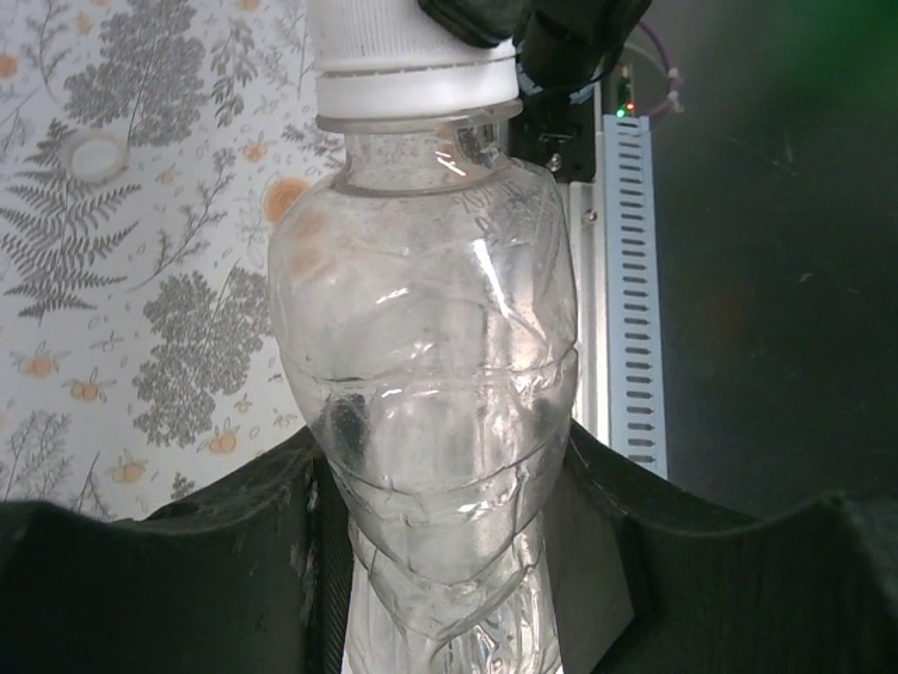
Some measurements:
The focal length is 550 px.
**Question:** What width must the gripper clear to close on the loose white cap at (96, 157)?
A. 132 mm
B. 48 mm
C. 94 mm
D. 67 mm
**Answer:** B. 48 mm

**Question:** I want to know how far the loose white cap at (96, 157) is from the camera.
A. 404 mm
B. 271 mm
**Answer:** A. 404 mm

**Question:** what depth is the aluminium rail at (595, 309) at
A. 279 mm
B. 591 mm
C. 406 mm
**Answer:** C. 406 mm

